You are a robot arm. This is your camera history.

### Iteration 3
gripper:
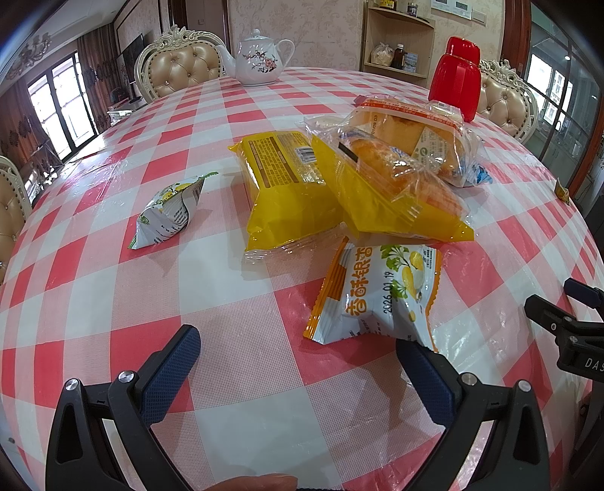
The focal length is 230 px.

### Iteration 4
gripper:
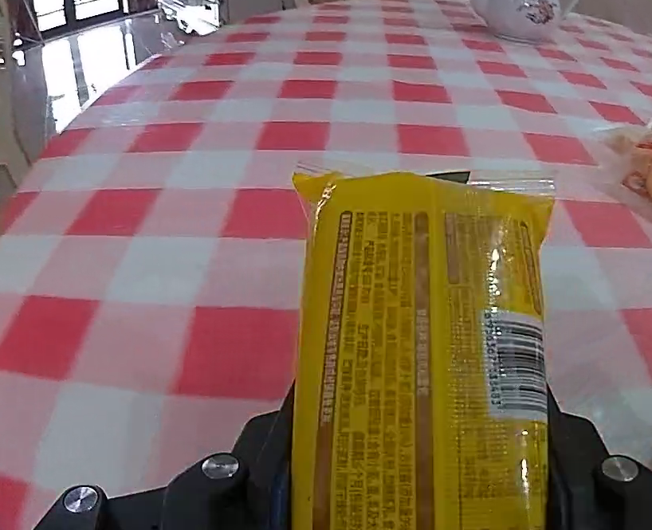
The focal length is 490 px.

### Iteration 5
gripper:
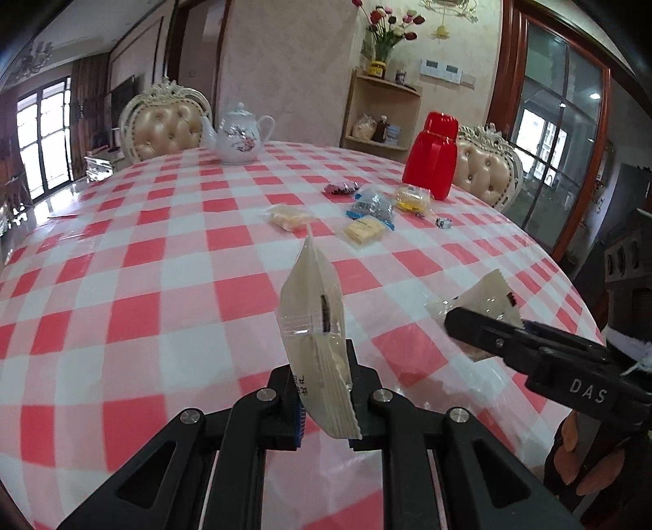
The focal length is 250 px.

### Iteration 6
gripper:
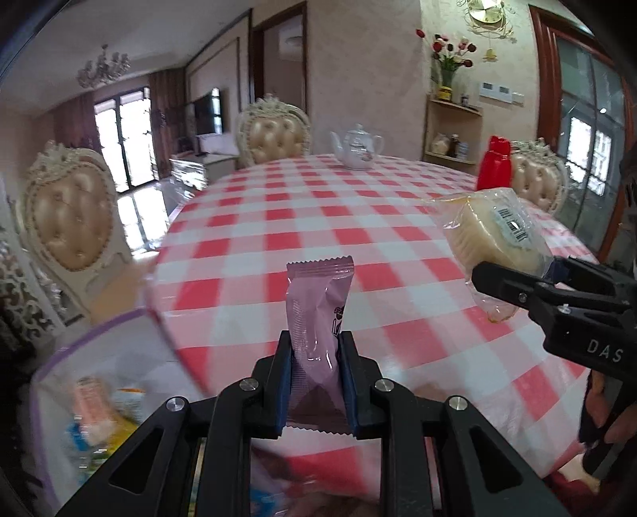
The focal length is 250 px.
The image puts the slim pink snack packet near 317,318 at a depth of 4.3 inches.
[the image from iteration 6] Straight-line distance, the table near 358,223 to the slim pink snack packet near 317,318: 13.9 inches.
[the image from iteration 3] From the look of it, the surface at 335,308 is 4.1 inches from the camera.
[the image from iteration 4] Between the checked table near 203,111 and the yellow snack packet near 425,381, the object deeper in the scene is the checked table.
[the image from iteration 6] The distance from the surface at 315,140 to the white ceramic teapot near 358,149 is 56.1 inches.
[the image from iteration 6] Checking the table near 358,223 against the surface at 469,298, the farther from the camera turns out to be the table near 358,223.
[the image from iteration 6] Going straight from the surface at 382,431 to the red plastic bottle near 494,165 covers 34.5 inches.
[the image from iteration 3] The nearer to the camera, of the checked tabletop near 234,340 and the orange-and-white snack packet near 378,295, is the orange-and-white snack packet.
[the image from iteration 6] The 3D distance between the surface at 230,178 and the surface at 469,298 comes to 28.7 inches.
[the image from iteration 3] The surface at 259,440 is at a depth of 3.2 inches.
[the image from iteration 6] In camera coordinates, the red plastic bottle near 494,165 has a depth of 23.2 inches.
